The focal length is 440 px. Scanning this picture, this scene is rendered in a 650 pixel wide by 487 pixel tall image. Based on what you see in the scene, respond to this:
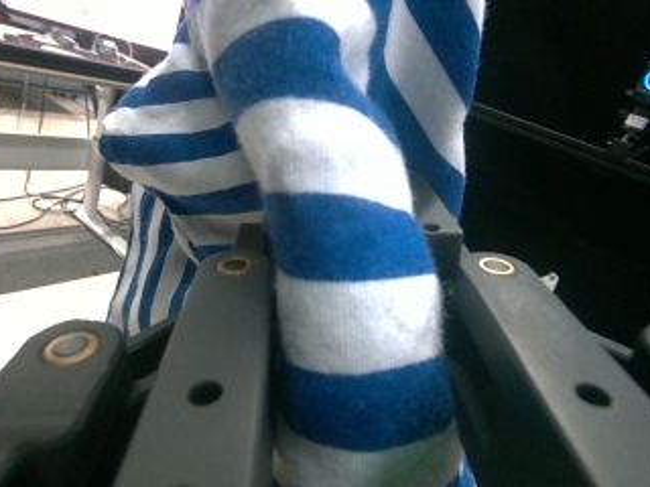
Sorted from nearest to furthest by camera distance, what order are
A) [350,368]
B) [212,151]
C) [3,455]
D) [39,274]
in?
[3,455] → [350,368] → [212,151] → [39,274]

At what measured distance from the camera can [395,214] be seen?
0.072 metres

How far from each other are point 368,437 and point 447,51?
8.4 cm

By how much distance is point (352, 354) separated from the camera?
0.222ft

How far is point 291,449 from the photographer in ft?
0.228

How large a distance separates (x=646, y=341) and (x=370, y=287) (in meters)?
0.041

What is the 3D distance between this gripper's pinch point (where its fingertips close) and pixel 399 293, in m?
0.043

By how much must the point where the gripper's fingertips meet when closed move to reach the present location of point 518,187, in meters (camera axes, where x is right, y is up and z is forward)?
(0.584, 0.173, 1.249)

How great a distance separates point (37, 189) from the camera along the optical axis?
2163mm

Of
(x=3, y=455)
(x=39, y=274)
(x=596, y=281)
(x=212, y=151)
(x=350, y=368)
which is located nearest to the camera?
(x=3, y=455)

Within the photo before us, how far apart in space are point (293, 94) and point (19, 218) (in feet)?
7.622

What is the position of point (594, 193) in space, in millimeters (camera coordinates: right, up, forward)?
(746, 138, 1240)

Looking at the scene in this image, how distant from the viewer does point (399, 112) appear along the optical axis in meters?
0.109

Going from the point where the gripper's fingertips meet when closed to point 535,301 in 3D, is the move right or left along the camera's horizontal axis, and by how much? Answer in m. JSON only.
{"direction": "right", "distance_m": 0.028}

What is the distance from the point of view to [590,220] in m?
1.258

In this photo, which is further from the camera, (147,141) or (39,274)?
(39,274)

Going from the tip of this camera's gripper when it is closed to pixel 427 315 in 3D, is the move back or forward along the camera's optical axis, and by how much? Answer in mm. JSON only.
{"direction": "back", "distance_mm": 39}

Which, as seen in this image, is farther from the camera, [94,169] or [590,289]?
[94,169]

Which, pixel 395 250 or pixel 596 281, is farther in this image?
pixel 596 281

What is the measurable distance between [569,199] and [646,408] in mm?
1401

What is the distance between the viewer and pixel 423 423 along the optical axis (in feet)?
0.230

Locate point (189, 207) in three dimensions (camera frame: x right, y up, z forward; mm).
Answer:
(-37, 10, 120)

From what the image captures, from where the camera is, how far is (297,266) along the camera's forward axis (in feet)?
0.230

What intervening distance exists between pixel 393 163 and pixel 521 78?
1.398 m

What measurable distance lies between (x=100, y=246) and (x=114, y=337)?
7.208 ft

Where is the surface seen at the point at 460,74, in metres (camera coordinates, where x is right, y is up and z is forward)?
(0.032, 0.040, 0.104)

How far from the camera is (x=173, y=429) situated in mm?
50
